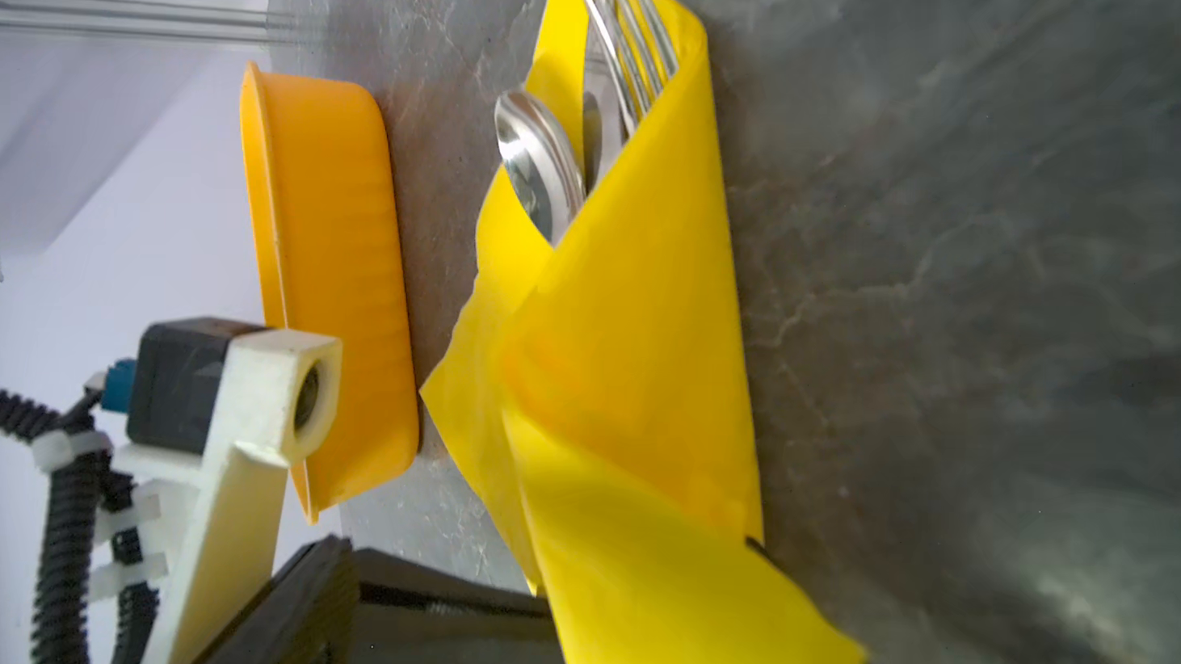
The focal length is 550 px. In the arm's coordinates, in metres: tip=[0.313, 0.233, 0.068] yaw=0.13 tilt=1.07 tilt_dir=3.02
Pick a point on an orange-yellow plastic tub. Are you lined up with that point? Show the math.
Orange-yellow plastic tub: at (314, 137)
Spot straight below the gripper: (740, 466)
Gap right in the picture ≈ -0.233 m
Gap up in the picture ≈ 0.059 m
Picture right, in the arm's axes = (cos(yaw), sin(yaw)) = (cos(0.13), sin(0.13)) = (0.992, 0.130)
Picture up, in the arm's axes = (-sin(yaw), cos(yaw)) = (-0.130, 0.992)
Move = gap right · picture right + gap up · picture up = -0.233 · (0.992, 0.130) + 0.059 · (-0.130, 0.992) = (-0.239, 0.028) m
New position = tip + move = (0.313, 0.233) + (-0.239, 0.028) = (0.074, 0.261) m
Length of the move = √((-0.239)² + 0.028²) = 0.241 m
Lined up (within 0.02 m)? 0.241 ≥ 0.02, so no
